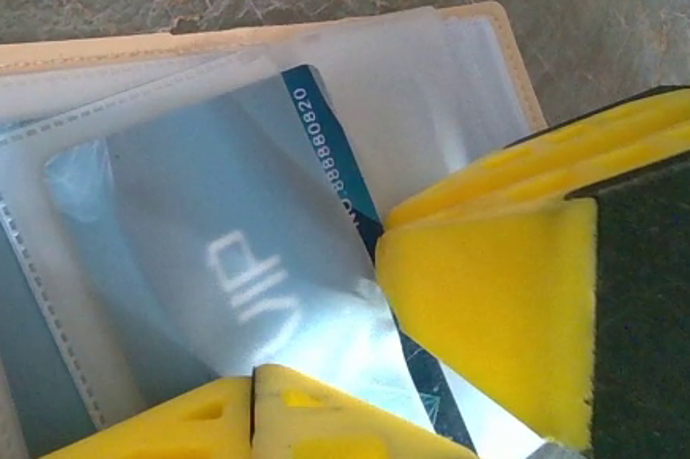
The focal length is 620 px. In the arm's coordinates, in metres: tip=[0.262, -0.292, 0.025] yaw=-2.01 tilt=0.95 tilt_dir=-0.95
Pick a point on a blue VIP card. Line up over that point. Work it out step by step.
Blue VIP card: pixel (53, 415)
Where the gripper would land: (217, 401)
Gap right in the picture ≈ -0.028 m
Gap up in the picture ≈ -0.002 m
Picture right, in the arm's axes = (cos(yaw), sin(yaw)) = (cos(-2.01), sin(-2.01)) = (-0.425, -0.905)
Picture up, in the arm's axes = (-sin(yaw), cos(yaw)) = (0.905, -0.425)
Move = gap right · picture right + gap up · picture up = -0.028 · (-0.425, -0.905) + (-0.002) · (0.905, -0.425) = (0.010, 0.026) m
Target = tip + move = (0.262, -0.292) + (0.010, 0.026) = (0.272, -0.266) m
Distance to move = √(0.010² + 0.026²) = 0.028 m
Lined up before moving (within 0.02 m)? 0.028 ≥ 0.02, so no
